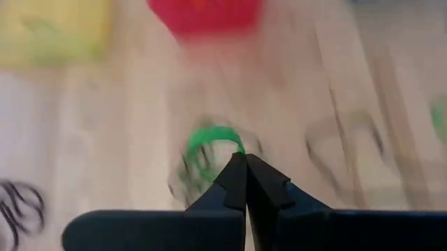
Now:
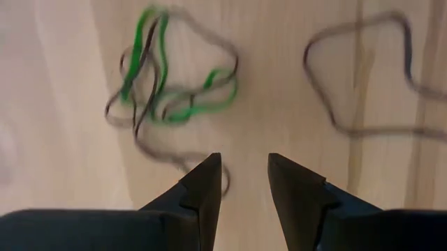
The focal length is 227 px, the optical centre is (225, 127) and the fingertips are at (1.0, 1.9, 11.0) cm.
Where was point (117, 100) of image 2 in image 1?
[175, 176]
